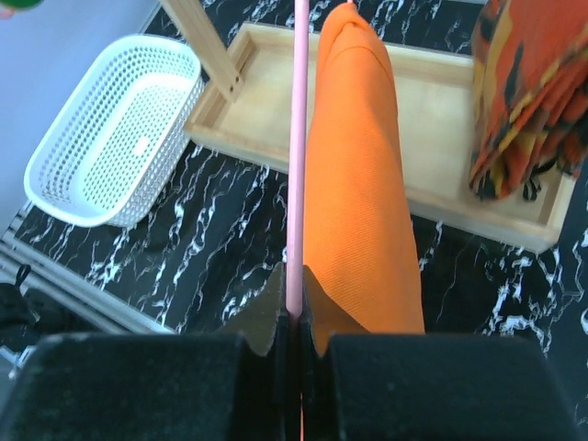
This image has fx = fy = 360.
Which of point column 463, row 124 and point column 162, row 20 is at the greater distance from the camera?

point column 162, row 20

What's the distance to point column 143, row 116 from the camera position?

about 70.8 cm

Point column 537, row 342 is how far from the camera?

about 43.1 cm

what's the real distance point column 162, row 20 to point column 235, row 131

about 38.7 cm

If I'm looking through this camera, how far away is point column 213, row 107?

about 63.7 cm

What depth would a depth sensor at the camera report for point column 235, row 131?

about 63.9 cm

Report the depth value at point column 221, row 93.

about 63.8 cm

